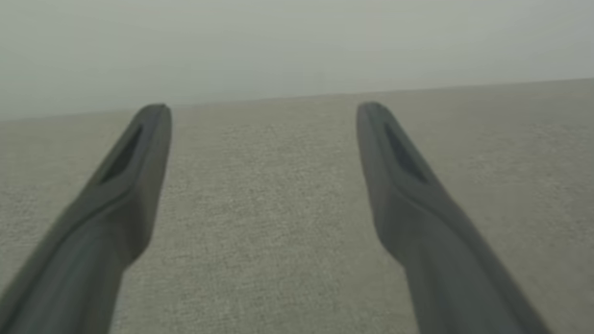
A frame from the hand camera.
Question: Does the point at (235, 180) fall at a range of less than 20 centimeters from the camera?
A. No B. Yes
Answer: A

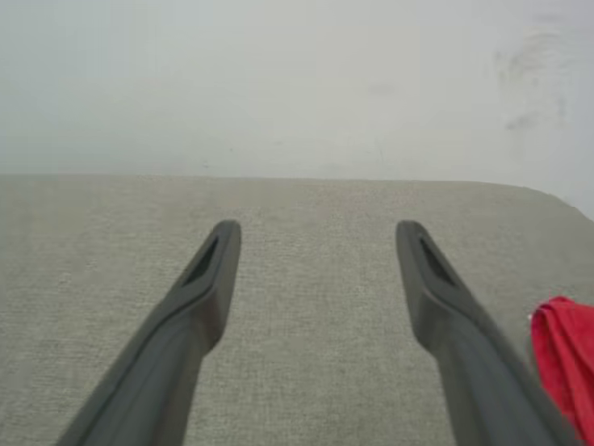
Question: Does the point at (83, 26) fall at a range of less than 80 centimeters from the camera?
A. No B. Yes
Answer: B

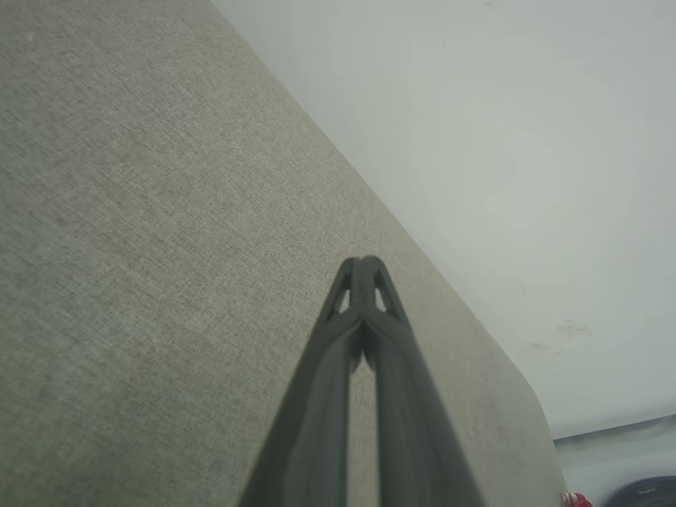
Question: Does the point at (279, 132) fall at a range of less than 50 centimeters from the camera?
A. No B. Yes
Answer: B

